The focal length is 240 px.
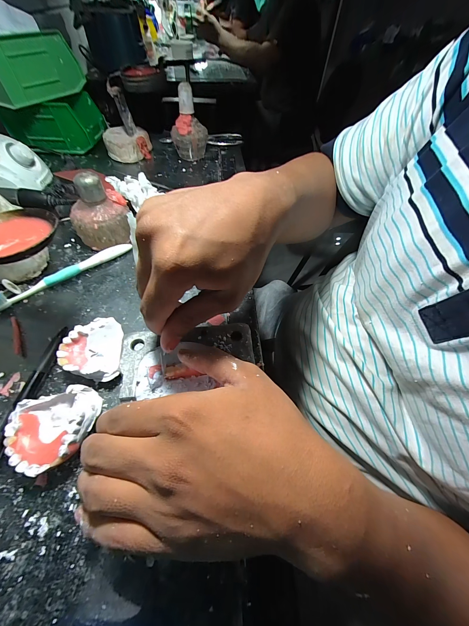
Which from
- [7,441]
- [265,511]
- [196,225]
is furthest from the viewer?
[7,441]

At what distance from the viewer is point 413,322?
0.711ft

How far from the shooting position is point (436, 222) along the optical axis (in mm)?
190

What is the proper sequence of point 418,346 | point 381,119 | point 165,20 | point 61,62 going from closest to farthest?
point 418,346 → point 381,119 → point 61,62 → point 165,20

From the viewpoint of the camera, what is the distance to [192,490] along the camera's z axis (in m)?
0.120

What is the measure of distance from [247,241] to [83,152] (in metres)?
0.562

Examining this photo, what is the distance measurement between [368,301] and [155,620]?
0.973ft

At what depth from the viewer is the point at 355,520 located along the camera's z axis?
122mm

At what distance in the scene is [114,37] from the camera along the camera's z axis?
766mm

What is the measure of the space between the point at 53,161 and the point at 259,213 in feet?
1.855

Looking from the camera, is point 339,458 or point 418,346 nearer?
point 339,458

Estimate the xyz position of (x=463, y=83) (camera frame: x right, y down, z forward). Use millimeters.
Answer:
(187, -187, 197)

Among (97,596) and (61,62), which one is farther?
(61,62)

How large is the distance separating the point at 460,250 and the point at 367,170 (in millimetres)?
154

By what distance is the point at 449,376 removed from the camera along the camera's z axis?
7.23 inches

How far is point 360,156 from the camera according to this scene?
275mm

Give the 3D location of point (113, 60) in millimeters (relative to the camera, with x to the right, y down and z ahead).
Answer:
(-406, -841, 800)

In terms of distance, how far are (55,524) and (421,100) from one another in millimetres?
464

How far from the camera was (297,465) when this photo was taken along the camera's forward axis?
0.413 ft

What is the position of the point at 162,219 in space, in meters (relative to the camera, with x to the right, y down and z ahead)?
(-0.044, -0.057, 0.145)

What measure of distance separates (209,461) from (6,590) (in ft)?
0.549

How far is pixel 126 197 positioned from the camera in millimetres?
372

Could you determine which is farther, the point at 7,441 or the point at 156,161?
the point at 156,161
